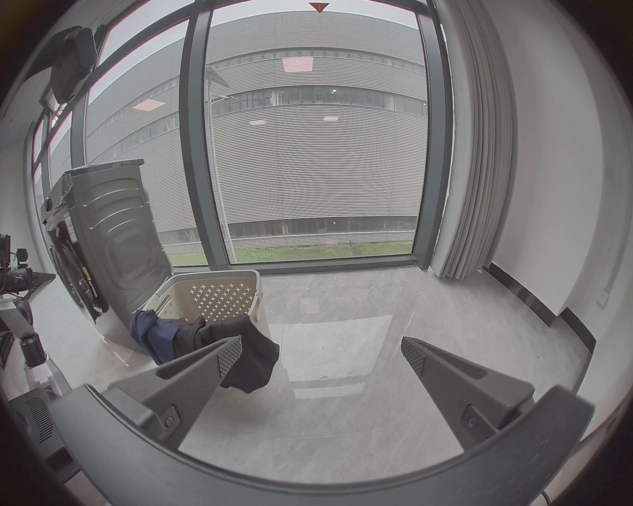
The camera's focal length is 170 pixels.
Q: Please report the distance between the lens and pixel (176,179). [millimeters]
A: Approx. 866 millimeters.
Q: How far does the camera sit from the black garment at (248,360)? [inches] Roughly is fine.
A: Approx. 14 inches.
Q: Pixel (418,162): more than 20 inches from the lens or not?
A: Yes.
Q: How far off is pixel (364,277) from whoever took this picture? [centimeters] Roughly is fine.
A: Approx. 111 centimeters.
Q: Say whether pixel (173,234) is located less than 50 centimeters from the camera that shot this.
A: No.
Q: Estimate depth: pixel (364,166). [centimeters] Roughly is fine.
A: Approx. 97 centimeters.
